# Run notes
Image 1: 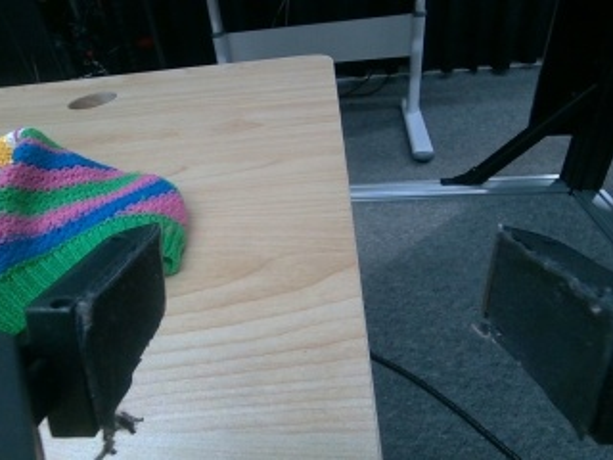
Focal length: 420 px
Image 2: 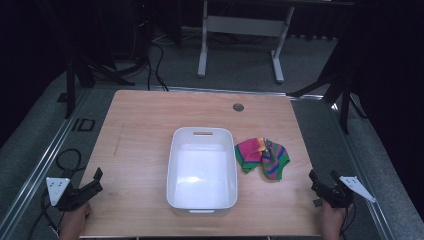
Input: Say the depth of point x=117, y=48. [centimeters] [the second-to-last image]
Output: 169.1 centimeters
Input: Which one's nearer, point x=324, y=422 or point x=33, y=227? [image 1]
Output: point x=324, y=422
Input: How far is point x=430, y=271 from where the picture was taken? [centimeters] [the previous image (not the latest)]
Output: 103.0 centimeters
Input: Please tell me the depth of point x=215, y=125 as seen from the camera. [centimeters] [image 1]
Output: 33.6 centimeters
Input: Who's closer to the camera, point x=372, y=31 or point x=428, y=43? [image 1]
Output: point x=372, y=31
